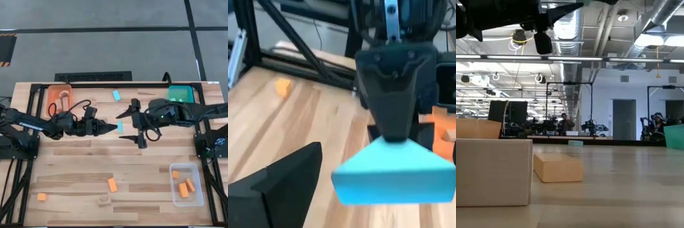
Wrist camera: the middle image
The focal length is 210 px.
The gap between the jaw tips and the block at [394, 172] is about 21 mm.
